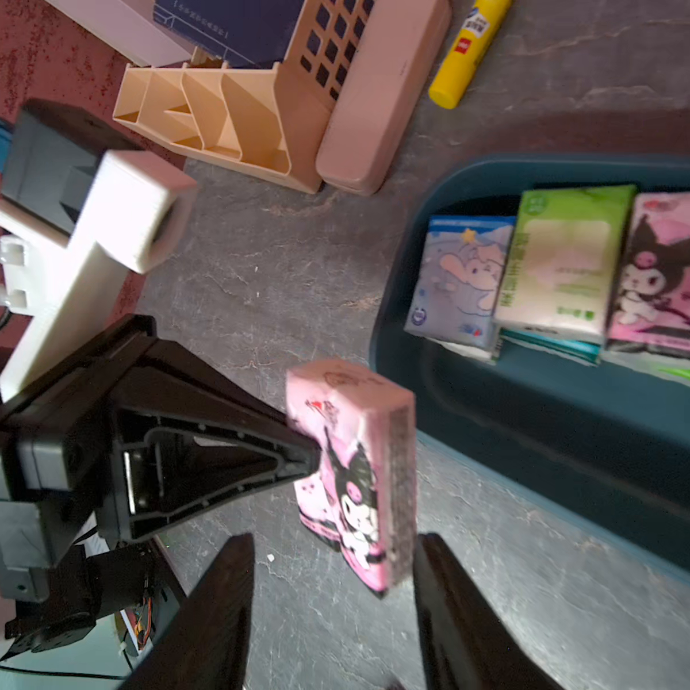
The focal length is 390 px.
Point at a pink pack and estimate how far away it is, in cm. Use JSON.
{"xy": [355, 501], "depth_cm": 13.7}
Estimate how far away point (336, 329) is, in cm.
36.3
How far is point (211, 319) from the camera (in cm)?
48.3
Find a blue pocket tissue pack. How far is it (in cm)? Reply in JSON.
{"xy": [467, 240], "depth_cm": 23.5}
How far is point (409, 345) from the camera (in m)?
0.281
